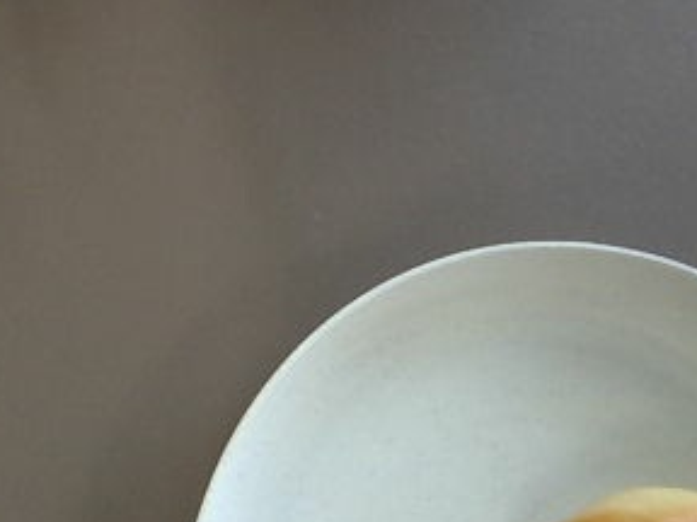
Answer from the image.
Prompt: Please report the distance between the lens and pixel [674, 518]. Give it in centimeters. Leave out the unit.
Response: 30.0

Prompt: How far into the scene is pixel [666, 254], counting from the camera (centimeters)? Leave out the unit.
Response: 34.4

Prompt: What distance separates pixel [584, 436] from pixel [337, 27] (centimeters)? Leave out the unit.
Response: 13.6

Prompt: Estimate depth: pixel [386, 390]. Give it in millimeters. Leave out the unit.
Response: 313

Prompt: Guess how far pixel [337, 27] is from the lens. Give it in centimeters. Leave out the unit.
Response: 33.8

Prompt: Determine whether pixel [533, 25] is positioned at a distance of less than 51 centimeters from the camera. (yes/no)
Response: yes

